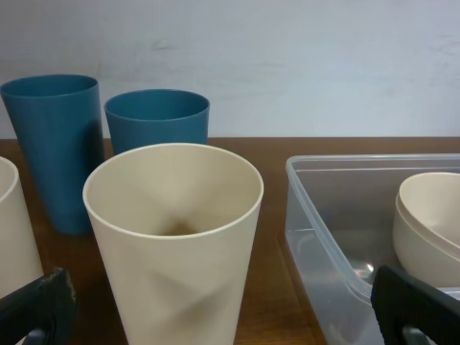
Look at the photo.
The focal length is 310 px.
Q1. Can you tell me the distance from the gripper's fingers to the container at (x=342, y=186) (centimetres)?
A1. 29.5 cm

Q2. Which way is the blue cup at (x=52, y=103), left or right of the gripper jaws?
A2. left

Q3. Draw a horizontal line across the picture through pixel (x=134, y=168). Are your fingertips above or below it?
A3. below

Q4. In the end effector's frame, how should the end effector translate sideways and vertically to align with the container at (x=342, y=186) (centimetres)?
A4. right 13.3 cm, then down 9.9 cm

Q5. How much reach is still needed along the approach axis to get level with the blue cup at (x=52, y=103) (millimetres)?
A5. 207 mm

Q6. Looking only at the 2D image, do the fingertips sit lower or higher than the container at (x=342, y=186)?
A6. lower

